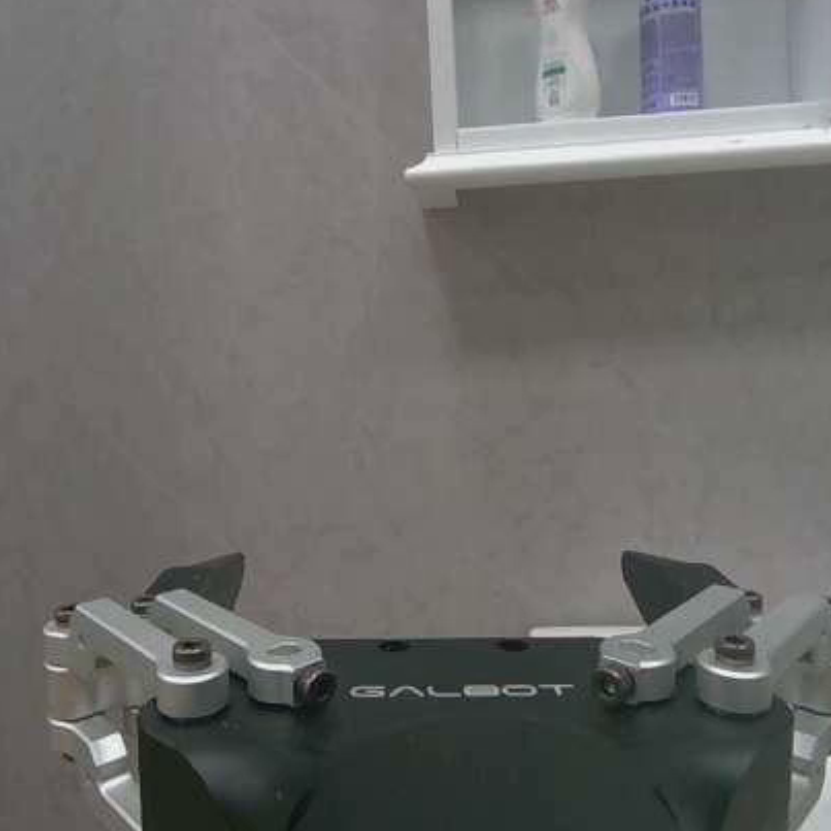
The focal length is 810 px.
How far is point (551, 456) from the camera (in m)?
0.689
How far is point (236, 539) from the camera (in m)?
0.731
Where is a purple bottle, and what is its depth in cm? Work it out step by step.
Position in the image: (671, 11)
Edge pixels: (642, 34), (700, 34)
Span in the image = 700 − 642 = 58 px
True span ≈ 4.1 cm
Depth = focal length × true span / span in the image = 810 × 4.1 / 58 = 57.3 cm
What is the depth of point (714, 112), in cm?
55.5
